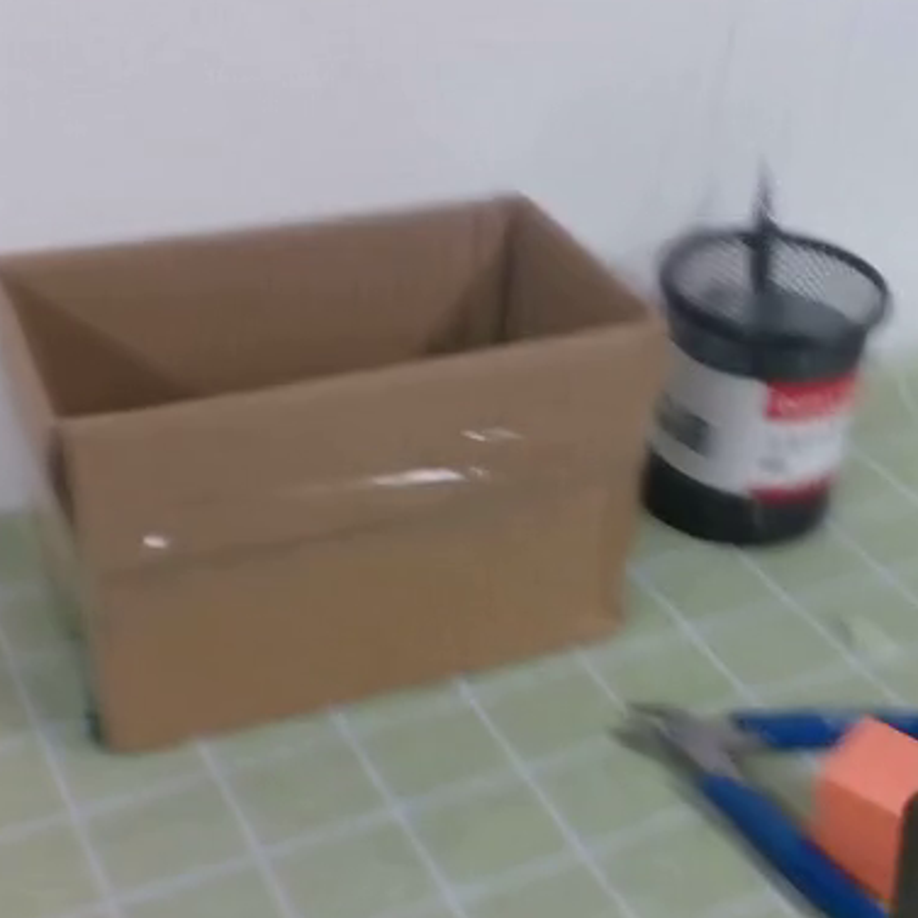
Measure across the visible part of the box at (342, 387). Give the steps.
Actual size ≈ 16.6 cm
Edge pixels: (303, 224), (413, 683)
Size in the image = sqrt((413 - 303)^2 + (683 - 224)^2) = 472 px
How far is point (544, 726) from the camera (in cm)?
52.4
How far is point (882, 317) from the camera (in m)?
0.569
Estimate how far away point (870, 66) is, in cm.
63.0
